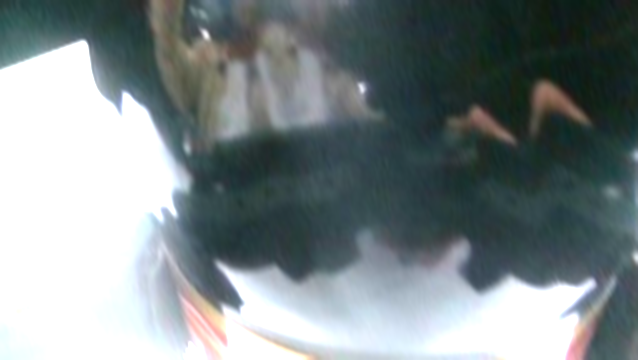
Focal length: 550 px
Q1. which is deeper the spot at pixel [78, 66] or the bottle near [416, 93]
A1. the spot at pixel [78, 66]

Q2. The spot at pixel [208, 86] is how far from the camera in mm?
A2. 46 mm

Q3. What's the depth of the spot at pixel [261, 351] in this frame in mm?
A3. 63 mm

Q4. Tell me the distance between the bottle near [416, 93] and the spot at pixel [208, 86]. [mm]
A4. 17 mm

